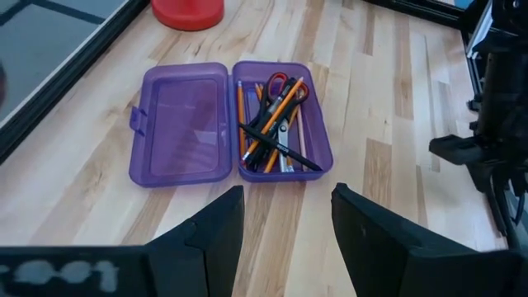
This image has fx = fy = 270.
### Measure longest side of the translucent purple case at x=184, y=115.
Somewhere around 29.1 cm.

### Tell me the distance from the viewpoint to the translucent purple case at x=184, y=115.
42.9 cm.

